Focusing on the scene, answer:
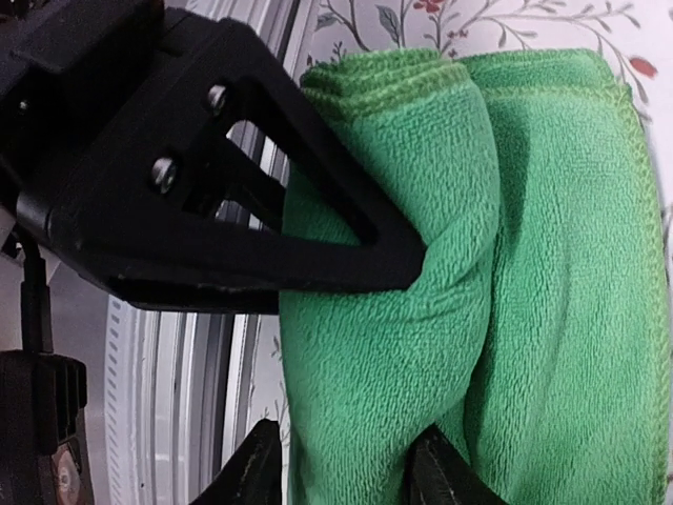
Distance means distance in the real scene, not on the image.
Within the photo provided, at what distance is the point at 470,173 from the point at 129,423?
0.279 m

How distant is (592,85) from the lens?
85 mm

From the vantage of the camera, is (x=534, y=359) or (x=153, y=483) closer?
(x=534, y=359)

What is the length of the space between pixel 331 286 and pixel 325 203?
0.078 ft

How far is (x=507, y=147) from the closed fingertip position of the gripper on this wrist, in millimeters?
96

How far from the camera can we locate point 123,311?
23.2cm

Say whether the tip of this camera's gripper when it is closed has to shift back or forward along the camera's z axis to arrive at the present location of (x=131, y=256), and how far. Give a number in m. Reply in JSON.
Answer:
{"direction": "back", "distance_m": 0.039}

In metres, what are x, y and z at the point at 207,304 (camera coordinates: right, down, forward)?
(-0.039, 0.016, 0.101)

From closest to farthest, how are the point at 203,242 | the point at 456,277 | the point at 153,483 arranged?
the point at 203,242
the point at 456,277
the point at 153,483

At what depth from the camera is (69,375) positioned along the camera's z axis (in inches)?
2.68

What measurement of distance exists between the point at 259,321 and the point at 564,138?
0.143 metres

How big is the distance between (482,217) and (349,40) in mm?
120

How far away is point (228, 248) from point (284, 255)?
11 mm

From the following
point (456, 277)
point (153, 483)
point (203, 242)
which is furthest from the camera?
point (153, 483)

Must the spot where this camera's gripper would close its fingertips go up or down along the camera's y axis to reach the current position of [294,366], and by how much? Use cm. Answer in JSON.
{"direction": "up", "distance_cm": 2.2}

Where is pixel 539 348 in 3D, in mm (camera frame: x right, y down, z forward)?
(54, 26, 83)

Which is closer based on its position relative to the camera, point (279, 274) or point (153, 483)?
point (279, 274)

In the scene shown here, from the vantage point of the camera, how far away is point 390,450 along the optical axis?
77 millimetres

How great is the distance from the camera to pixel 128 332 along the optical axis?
226 mm

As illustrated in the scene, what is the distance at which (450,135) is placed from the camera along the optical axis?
7.7 centimetres

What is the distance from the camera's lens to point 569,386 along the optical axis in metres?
0.081

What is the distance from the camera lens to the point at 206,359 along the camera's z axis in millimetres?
188

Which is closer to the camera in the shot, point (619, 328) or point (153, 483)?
point (619, 328)

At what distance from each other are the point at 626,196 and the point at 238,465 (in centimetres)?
12.3

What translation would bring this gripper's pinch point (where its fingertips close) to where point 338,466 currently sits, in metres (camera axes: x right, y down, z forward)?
(-0.001, 0.001, -0.015)

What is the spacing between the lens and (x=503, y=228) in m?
0.094

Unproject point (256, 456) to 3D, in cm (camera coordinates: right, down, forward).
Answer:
(-1.9, 4.9, 7.4)
